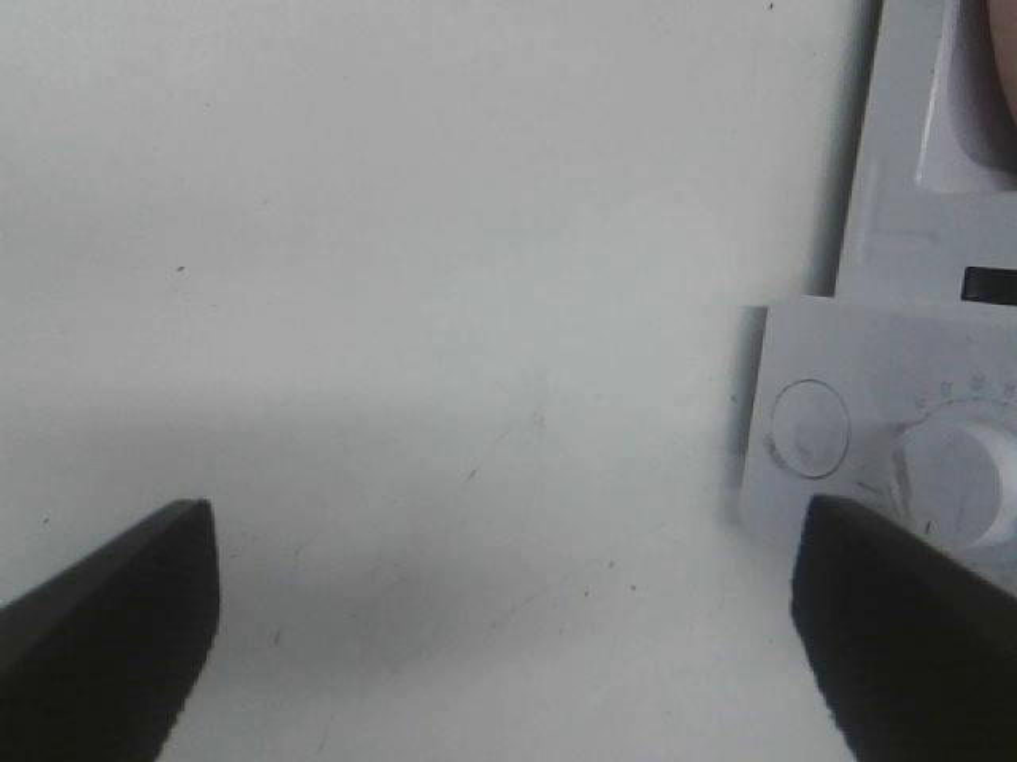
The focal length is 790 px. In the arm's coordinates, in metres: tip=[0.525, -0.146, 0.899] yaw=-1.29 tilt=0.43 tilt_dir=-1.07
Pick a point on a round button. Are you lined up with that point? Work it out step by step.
Round button: pixel (811, 427)
Where the gripper would land: (305, 332)
Error right in the picture: about 0.178 m
Error up in the picture: about -0.045 m
Picture right, in the arm's axes = (cos(yaw), sin(yaw)) = (cos(-1.29), sin(-1.29)) = (0.277, -0.961)
Picture up, in the arm's axes = (-sin(yaw), cos(yaw)) = (0.961, 0.277)
Move = error right * picture right + error up * picture up = 0.178 * (0.277, -0.961) + (-0.045) * (0.961, 0.277) = (0.006, -0.184) m
New position = tip + move = (0.525, -0.146) + (0.006, -0.184) = (0.531, -0.330) m
Distance to move = sqrt(0.006^2 + (-0.184)^2) = 0.184 m
Lined up (within 0.02 m)? 0.184 >= 0.02, so no
